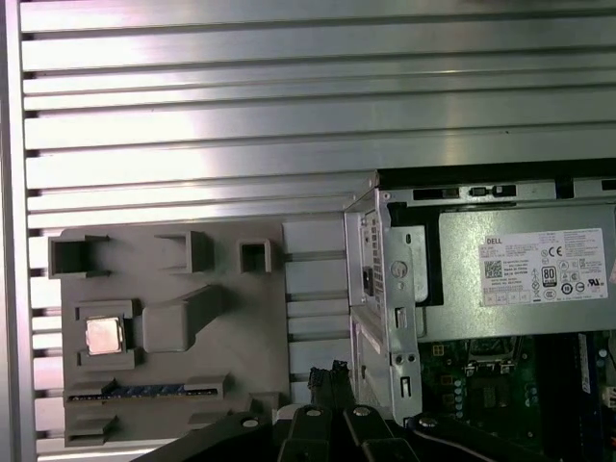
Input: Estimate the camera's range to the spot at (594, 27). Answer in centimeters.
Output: 39.8 cm
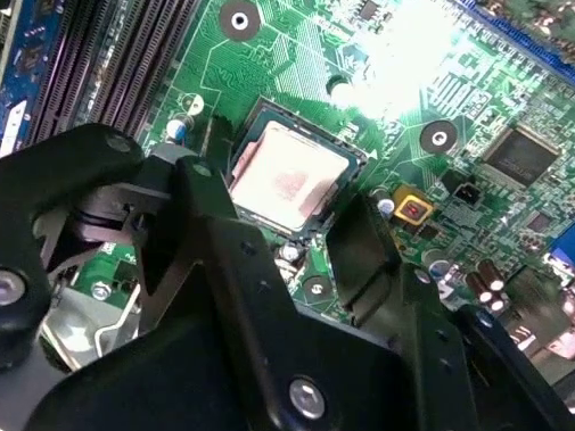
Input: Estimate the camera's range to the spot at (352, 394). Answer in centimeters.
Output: 8.0 cm
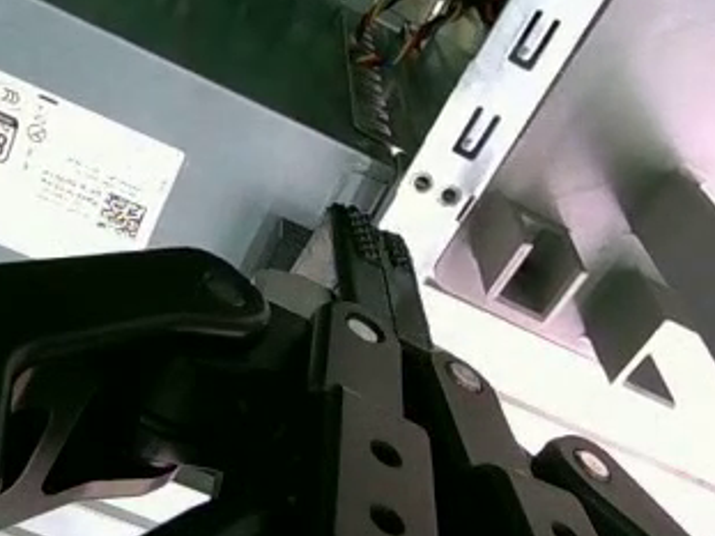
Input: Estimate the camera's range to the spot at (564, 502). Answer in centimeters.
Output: 10.2 cm
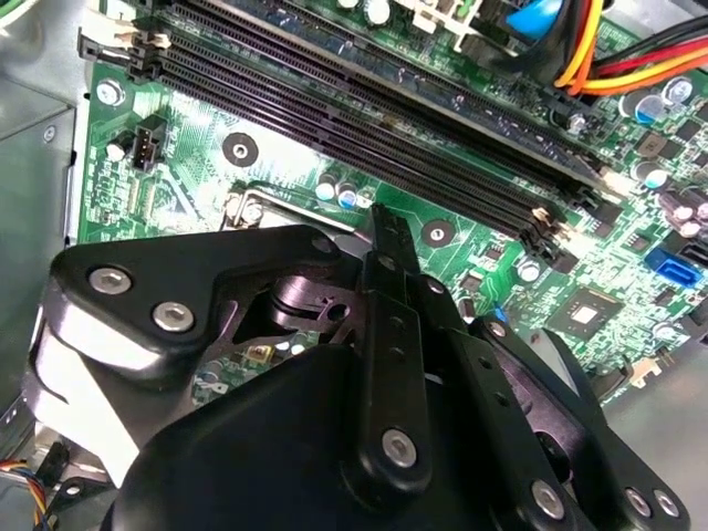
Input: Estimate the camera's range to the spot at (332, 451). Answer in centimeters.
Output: 6.6 cm
